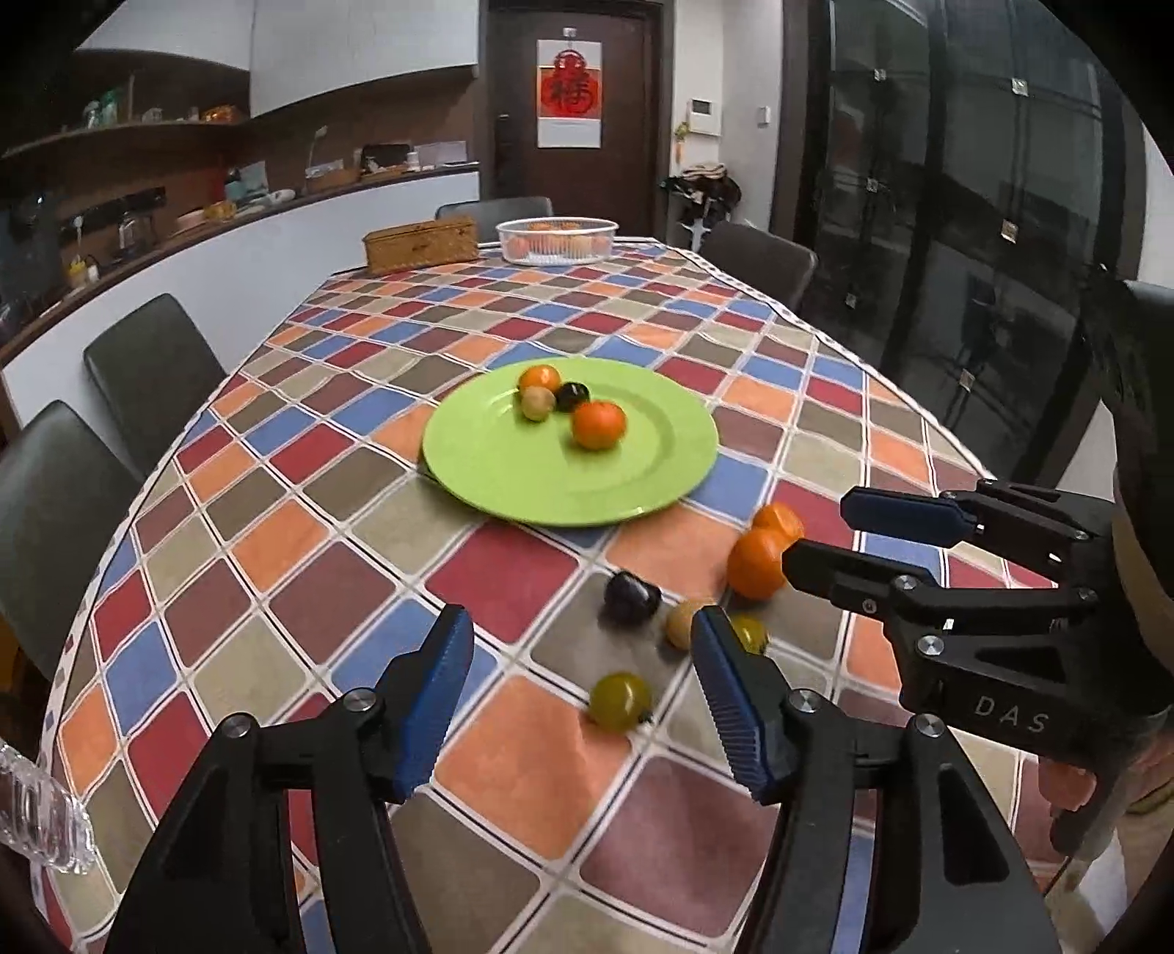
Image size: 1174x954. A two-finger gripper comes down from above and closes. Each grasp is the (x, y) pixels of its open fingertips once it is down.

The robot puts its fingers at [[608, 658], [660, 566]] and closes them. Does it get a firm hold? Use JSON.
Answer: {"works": true}

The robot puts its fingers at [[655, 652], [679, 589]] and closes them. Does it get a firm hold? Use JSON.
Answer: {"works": false, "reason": "slips"}

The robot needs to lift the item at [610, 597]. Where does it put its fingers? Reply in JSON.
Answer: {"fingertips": [[605, 651], [640, 564]]}

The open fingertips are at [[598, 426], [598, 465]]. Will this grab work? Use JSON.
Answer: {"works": true}

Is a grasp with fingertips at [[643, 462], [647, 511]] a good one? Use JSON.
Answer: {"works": false, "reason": "misses"}

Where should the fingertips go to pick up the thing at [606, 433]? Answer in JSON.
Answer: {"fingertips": [[557, 422], [643, 467]]}

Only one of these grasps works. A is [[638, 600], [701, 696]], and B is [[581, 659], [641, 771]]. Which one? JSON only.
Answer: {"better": "B", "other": "misses"}

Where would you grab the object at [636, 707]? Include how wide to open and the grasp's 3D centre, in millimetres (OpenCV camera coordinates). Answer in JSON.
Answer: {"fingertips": [[565, 700], [668, 720]], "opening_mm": 47, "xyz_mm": [15, 94, 185]}

